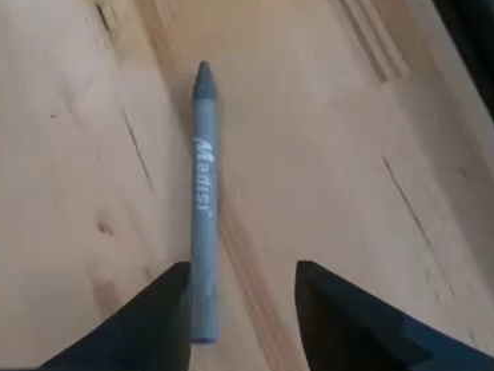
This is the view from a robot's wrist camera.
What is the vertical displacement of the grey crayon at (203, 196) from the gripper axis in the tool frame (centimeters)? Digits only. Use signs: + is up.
1.1
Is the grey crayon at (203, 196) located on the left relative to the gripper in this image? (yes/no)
yes
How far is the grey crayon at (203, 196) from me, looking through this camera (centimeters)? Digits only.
13.5
